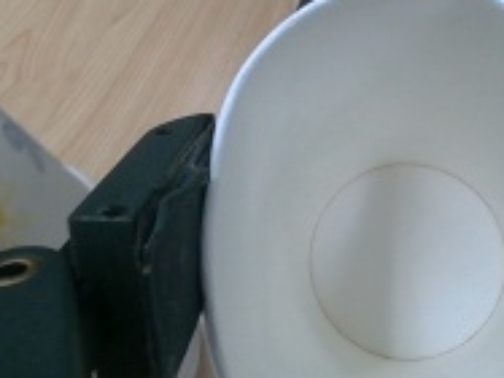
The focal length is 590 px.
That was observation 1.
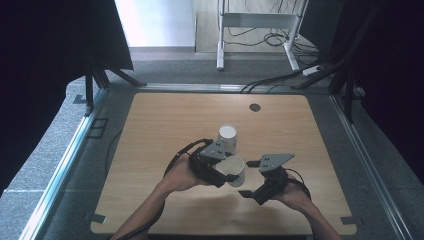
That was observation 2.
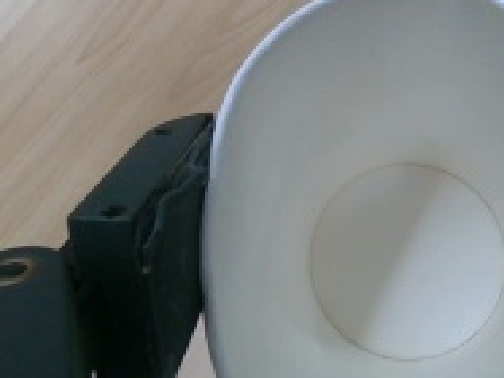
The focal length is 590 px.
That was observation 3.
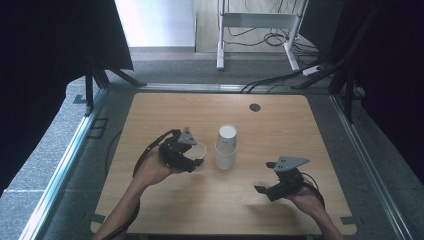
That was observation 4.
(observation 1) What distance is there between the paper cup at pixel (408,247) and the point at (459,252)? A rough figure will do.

1 cm

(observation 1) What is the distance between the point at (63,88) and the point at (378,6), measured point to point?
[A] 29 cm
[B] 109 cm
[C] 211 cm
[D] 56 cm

[A]

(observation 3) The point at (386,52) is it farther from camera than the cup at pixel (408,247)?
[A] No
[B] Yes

[A]

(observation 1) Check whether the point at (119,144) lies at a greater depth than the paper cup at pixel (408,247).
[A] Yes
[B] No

[A]

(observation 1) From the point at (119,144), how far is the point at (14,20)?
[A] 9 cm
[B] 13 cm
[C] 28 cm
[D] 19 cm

[B]

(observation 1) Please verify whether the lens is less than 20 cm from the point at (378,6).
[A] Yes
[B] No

[A]

